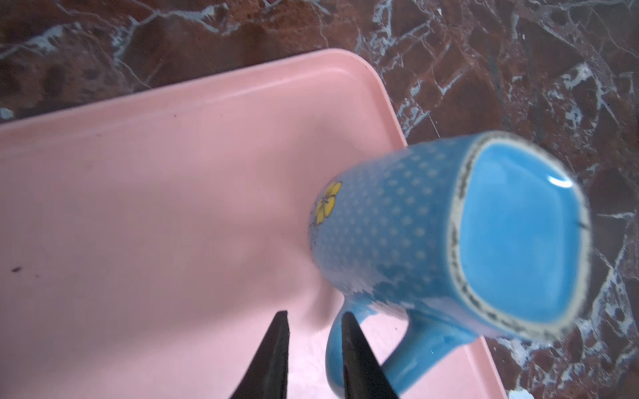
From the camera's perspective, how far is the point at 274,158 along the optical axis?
0.152 meters

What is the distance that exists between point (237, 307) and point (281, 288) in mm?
28

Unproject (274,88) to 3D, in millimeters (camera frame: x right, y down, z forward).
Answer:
(-31, -73, 158)

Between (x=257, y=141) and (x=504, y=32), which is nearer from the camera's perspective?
(x=257, y=141)

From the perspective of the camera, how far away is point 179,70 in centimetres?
14.8

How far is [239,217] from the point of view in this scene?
0.143 meters

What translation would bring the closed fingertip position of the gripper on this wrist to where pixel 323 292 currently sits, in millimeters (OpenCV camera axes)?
(4, 8, 55)

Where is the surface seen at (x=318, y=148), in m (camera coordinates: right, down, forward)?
(0.000, -0.034, 0.161)

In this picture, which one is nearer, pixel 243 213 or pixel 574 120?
pixel 243 213

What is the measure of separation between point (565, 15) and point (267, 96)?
35.0cm

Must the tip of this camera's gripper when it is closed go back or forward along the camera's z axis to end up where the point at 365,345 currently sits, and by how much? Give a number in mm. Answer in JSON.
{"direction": "back", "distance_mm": 20}

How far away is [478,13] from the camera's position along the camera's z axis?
219 mm

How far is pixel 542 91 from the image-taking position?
0.228m

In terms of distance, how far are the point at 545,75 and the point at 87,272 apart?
408mm

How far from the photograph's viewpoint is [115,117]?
0.427 ft

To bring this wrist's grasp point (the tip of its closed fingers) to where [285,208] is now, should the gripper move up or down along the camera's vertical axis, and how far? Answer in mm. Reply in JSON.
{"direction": "up", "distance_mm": 45}

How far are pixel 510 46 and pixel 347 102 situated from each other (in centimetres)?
19.4

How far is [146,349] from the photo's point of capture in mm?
123

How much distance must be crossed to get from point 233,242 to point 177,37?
0.135 meters

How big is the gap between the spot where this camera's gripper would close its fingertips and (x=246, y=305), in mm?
62

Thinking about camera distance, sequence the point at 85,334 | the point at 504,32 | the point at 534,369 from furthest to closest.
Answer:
the point at 504,32 → the point at 534,369 → the point at 85,334

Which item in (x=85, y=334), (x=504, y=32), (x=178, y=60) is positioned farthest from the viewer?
(x=504, y=32)

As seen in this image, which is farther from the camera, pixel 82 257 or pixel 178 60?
pixel 178 60

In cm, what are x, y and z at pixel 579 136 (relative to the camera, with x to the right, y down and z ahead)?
(27.1, -6.0, 23.2)

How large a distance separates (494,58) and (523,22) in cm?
6.4

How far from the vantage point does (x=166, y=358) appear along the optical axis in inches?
4.92

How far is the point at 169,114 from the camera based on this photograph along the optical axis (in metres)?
0.140
